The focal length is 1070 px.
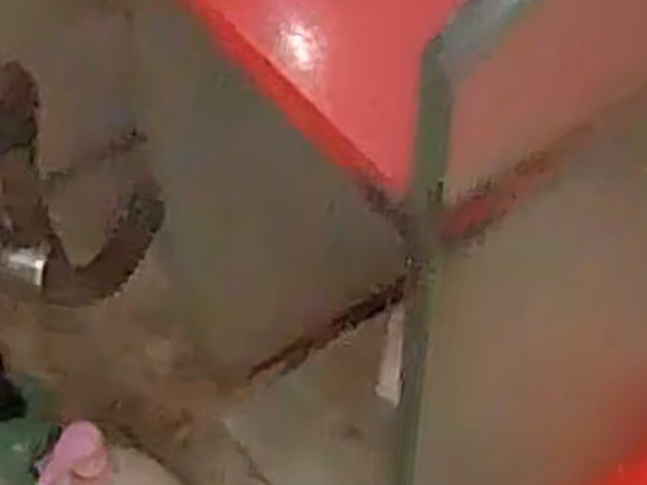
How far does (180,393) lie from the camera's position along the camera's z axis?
3.295 feet

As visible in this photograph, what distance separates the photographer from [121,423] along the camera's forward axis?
1017mm

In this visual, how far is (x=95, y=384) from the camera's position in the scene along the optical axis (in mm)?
1009

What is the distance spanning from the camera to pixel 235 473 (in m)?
1.011
